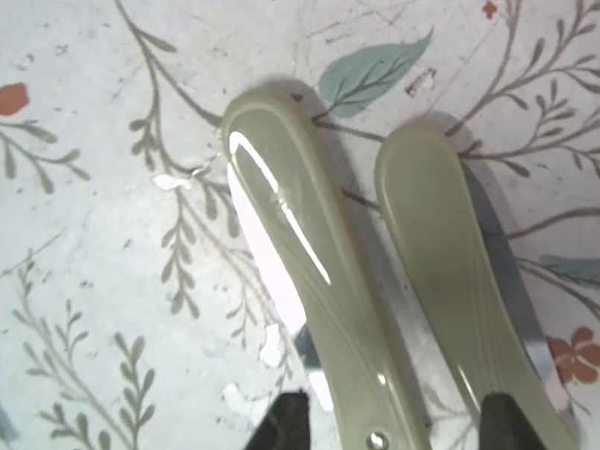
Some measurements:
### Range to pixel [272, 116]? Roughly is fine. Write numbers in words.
Thirteen centimetres.

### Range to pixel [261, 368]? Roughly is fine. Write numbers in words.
Fifteen centimetres.

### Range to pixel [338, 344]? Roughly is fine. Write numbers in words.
Fourteen centimetres.

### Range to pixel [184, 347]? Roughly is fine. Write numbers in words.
Sixteen centimetres.

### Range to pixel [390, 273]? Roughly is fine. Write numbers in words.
Fourteen centimetres.

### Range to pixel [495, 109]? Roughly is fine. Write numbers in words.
Twelve centimetres.

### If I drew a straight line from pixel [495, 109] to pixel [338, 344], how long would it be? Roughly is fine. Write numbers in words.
Seven centimetres.

